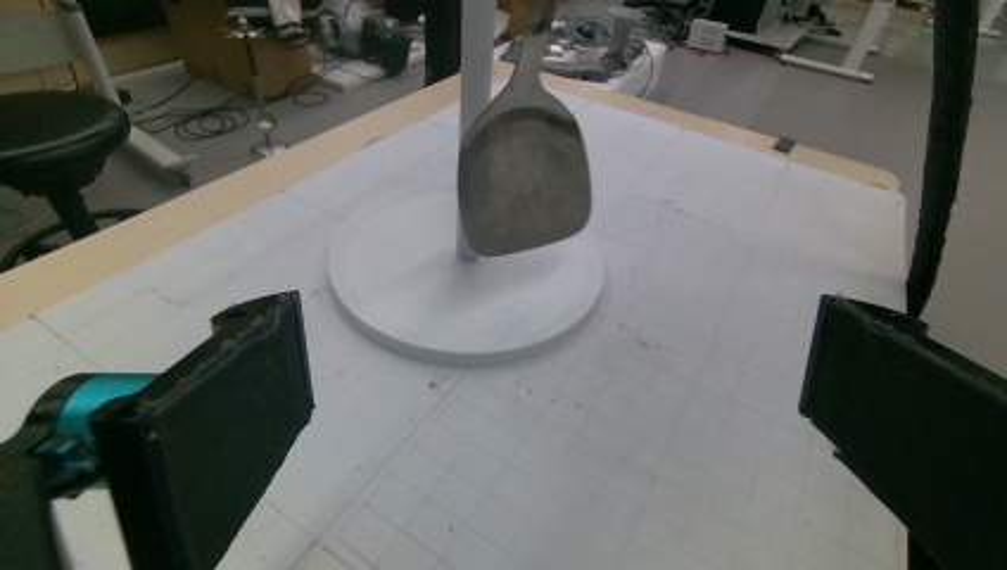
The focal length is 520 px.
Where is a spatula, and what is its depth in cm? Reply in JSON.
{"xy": [523, 155], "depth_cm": 28.9}
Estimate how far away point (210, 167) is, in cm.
171.2
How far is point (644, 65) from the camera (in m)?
2.237
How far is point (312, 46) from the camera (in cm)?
231.7
